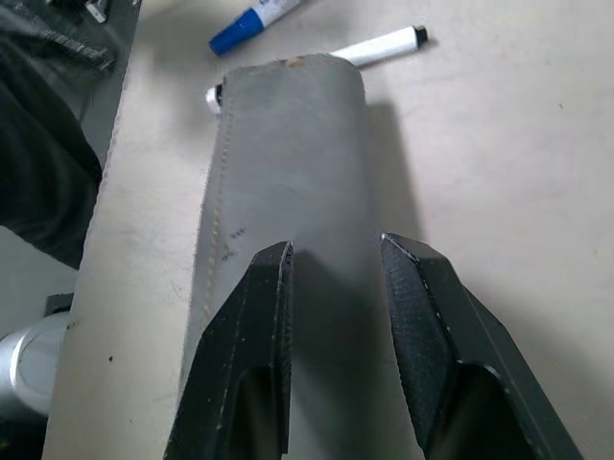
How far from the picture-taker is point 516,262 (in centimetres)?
12.2

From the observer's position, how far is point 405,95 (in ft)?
0.562

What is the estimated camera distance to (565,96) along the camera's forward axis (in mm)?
147

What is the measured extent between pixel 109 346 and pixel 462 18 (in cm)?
22.2

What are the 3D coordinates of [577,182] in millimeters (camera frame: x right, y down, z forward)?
(94, -16, 129)

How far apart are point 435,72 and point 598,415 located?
143mm

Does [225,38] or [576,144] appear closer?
[576,144]

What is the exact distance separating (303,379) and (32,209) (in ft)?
2.992

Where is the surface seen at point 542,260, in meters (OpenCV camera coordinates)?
(0.076, 0.010, 0.120)

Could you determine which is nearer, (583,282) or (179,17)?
(583,282)

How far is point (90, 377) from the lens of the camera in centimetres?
15.3

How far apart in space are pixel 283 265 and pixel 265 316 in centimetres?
1.7

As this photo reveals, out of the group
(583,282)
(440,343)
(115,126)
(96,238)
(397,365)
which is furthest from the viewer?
(115,126)

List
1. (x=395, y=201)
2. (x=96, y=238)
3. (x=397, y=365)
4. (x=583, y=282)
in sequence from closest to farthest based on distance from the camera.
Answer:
1. (x=397, y=365)
2. (x=583, y=282)
3. (x=395, y=201)
4. (x=96, y=238)

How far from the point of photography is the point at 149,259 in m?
0.173

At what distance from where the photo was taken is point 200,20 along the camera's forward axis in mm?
265

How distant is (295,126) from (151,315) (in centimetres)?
9.8

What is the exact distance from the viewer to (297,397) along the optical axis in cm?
8.4

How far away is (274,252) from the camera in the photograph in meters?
0.089

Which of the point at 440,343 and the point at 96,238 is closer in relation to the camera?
the point at 440,343

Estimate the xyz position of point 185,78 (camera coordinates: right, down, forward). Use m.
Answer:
(-0.073, -0.093, 0.235)

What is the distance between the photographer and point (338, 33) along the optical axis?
0.209 meters
